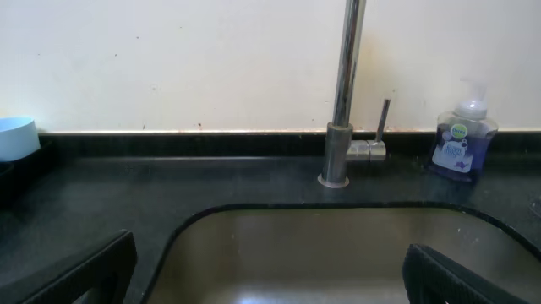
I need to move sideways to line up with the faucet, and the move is 0.10 m right.
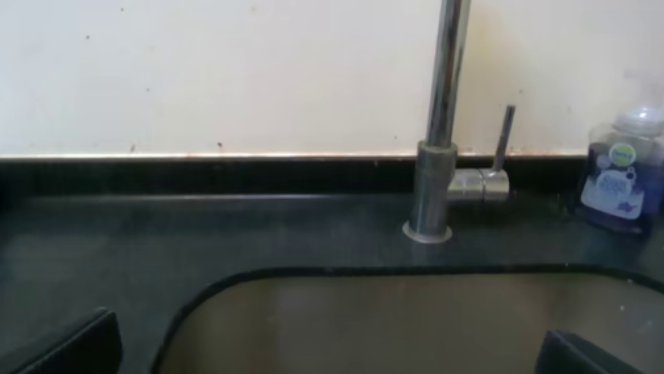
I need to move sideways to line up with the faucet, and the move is 0.10 m right.
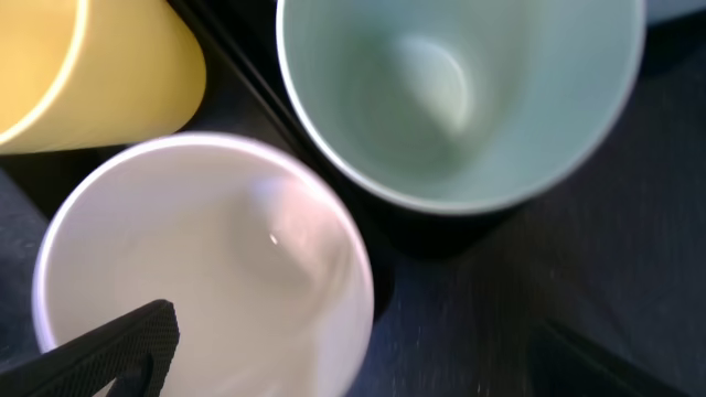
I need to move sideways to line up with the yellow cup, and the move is 0.06 m left.
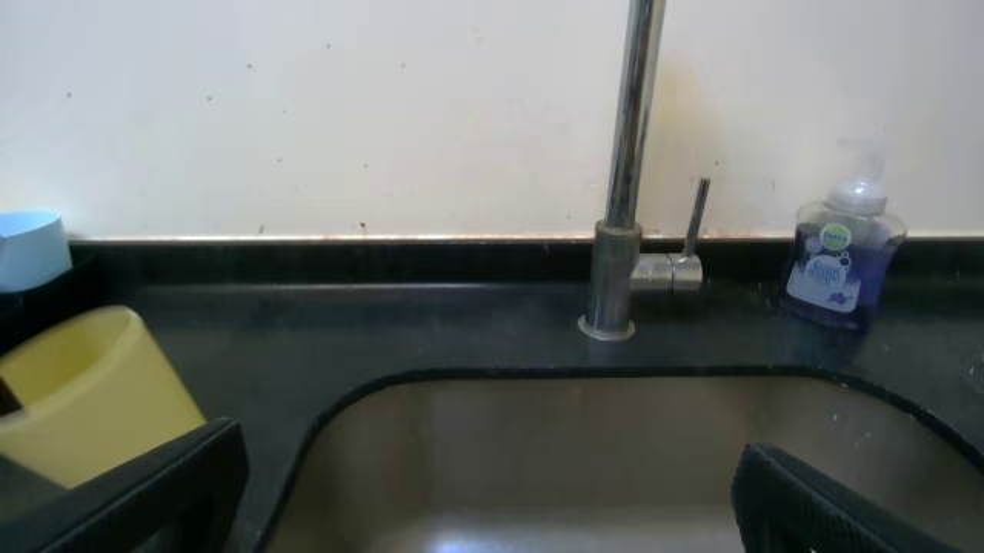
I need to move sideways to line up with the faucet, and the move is 0.10 m right.
